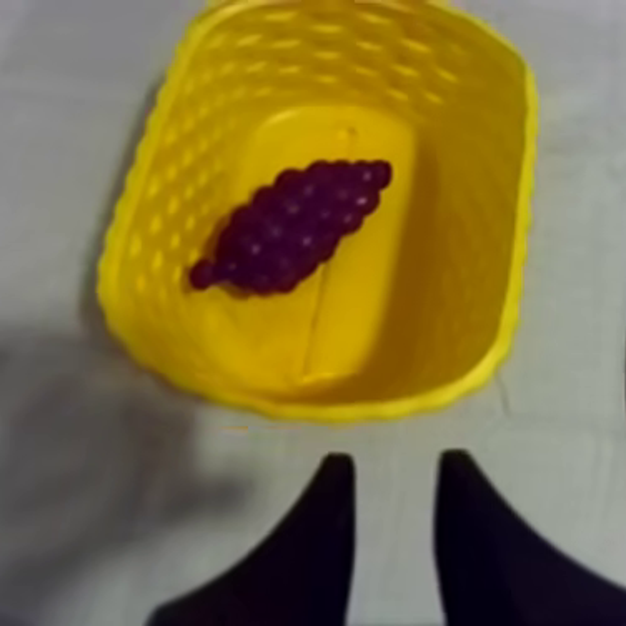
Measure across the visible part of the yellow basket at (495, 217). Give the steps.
Physical span ≈ 19.7 cm
Edge pixels: (124, 188), (527, 225)
Span in the image = sqrt((527 - 124)^2 + (225 - 188)^2) = 405 px
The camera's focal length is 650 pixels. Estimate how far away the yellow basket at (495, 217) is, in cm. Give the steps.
Depth = focal length * physical span / span in the image = 650 * 19.7 / 405 = 31.6 cm
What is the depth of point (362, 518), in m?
0.371
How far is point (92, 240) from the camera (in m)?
0.398
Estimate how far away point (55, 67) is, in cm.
42.8
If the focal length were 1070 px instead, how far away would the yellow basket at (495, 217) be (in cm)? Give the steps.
Depth = focal length * physical span / span in the image = 1070 * 19.7 / 405 = 52.0 cm
